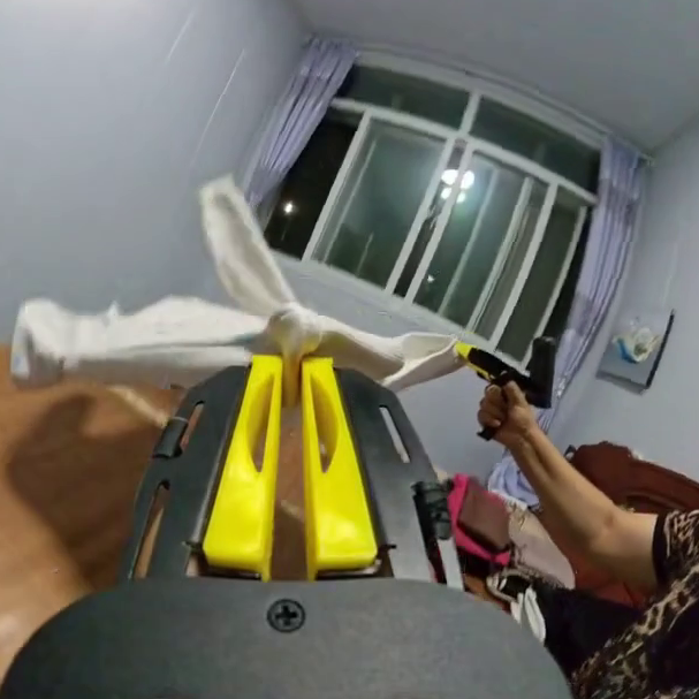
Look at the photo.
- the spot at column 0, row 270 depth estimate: 976 mm.
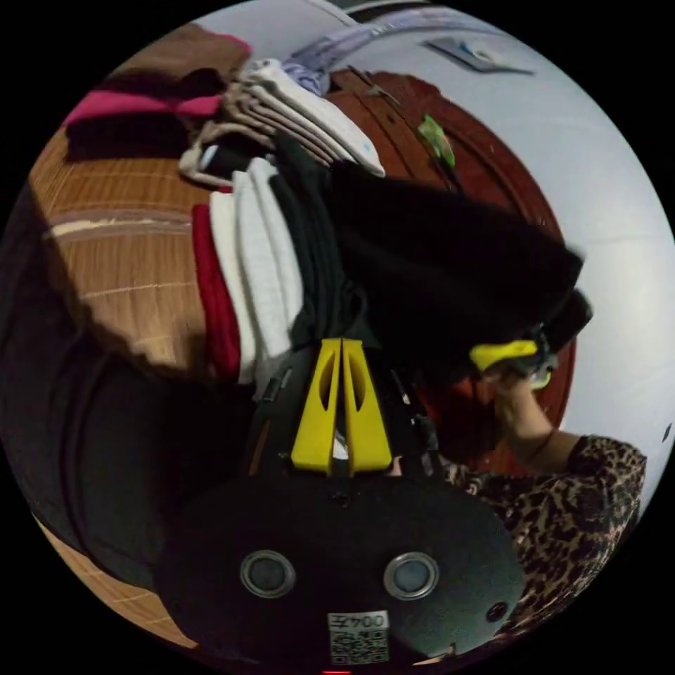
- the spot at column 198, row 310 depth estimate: 220 mm.
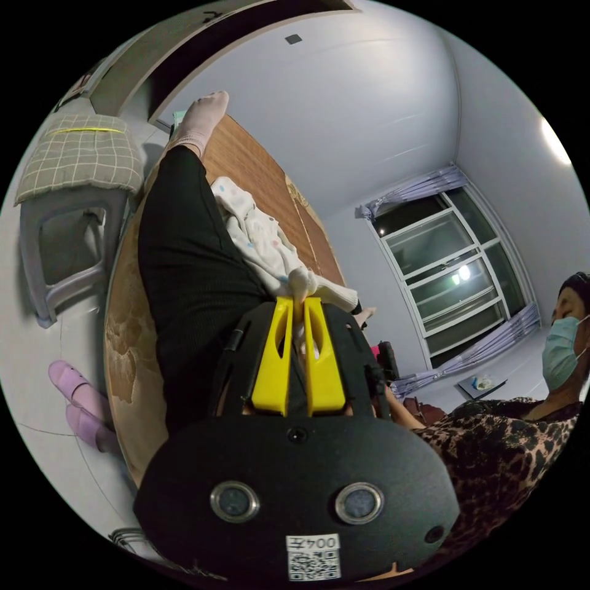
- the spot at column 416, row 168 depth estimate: 2029 mm.
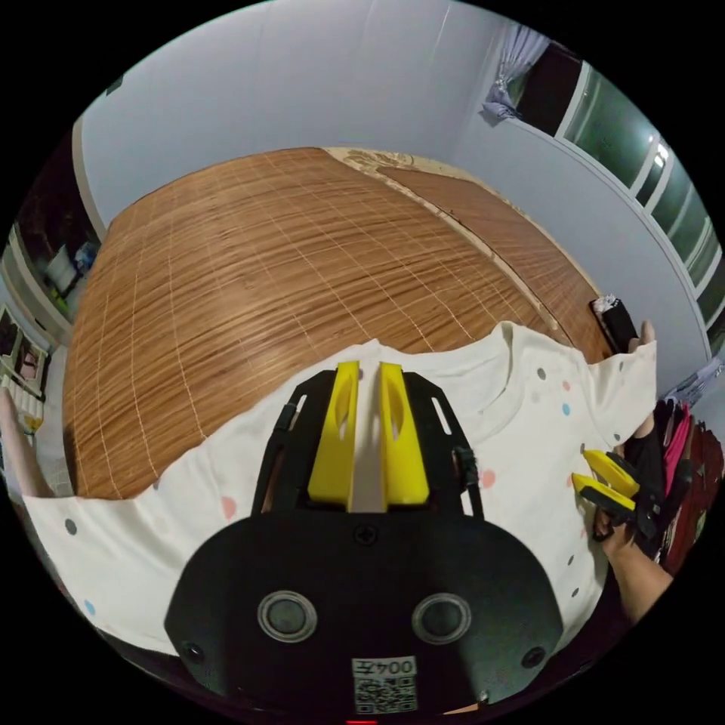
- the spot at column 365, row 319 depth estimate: 250 mm.
